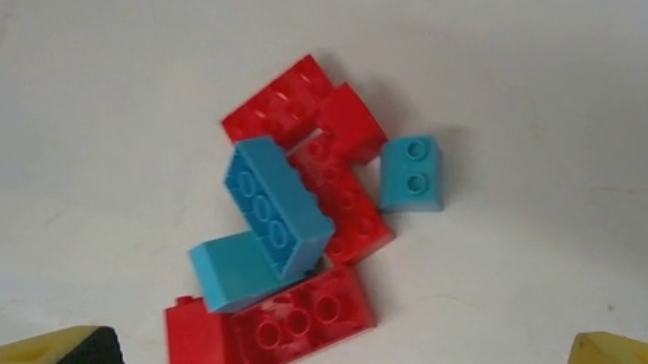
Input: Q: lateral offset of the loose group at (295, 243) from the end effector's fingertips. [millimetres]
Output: Left by 21 mm
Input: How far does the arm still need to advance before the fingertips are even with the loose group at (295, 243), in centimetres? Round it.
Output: About 14 cm
